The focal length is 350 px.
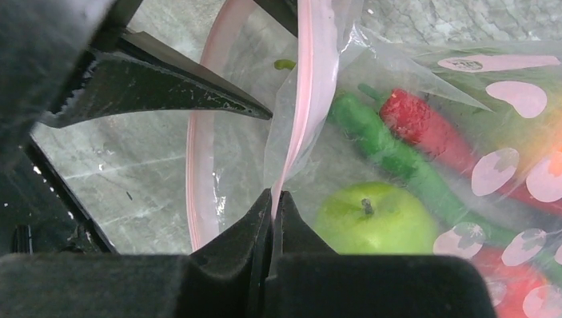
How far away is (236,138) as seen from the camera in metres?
0.252

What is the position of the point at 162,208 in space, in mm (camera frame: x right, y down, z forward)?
(-86, 36, 254)

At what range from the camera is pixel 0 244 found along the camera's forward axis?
0.245 meters

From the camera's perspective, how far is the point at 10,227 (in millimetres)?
245

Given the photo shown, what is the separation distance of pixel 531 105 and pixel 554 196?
0.051 m

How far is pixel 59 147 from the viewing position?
0.245m

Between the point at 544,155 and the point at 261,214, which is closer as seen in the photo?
the point at 261,214

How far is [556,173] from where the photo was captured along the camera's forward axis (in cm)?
16.8

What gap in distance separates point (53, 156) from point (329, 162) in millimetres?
196

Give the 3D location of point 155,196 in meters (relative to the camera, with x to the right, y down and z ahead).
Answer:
(-0.091, 0.027, 0.253)

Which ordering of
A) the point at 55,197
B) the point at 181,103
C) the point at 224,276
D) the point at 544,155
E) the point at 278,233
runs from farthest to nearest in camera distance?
the point at 55,197 → the point at 544,155 → the point at 181,103 → the point at 278,233 → the point at 224,276

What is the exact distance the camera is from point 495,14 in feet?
0.850

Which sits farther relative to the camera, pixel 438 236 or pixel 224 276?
pixel 438 236

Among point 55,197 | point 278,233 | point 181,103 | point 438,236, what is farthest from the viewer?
point 55,197

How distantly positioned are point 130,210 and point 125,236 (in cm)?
1.9

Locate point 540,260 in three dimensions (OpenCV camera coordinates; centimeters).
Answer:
(14.4, 5.6, 18.8)

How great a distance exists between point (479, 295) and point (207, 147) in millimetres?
178

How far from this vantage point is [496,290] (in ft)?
0.620

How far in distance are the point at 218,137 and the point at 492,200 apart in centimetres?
17.6

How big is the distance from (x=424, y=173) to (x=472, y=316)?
0.167 meters

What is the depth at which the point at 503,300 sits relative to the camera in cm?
19.0

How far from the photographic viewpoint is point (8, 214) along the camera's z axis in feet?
0.801

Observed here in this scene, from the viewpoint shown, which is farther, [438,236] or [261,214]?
[438,236]
